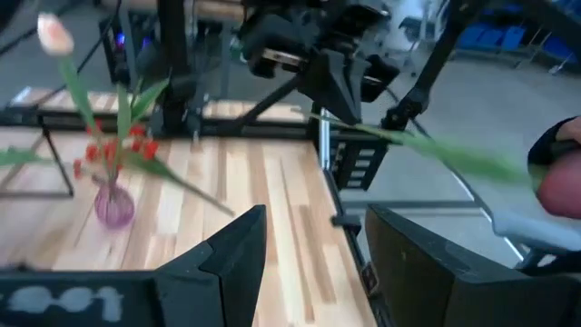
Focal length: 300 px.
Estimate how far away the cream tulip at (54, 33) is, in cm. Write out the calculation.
Physical size ≈ 3.3 cm
Endpoints: (40, 41), (64, 28)
Size in the image = √((64 - 40)² + (41 - 28)²) = 27 px
Depth = focal length × physical size / size in the image = 300 × 3.3 / 27 = 36.7 cm
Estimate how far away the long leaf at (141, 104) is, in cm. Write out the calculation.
Physical size ≈ 6.4 cm
Endpoints: (131, 117), (160, 82)
Size in the image = √((160 - 131)² + (117 - 82)²) = 45 px
Depth = focal length × physical size / size in the image = 300 × 6.4 / 45 = 42.7 cm
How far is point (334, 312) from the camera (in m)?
0.469
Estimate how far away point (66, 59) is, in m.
0.392
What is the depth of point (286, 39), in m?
0.289
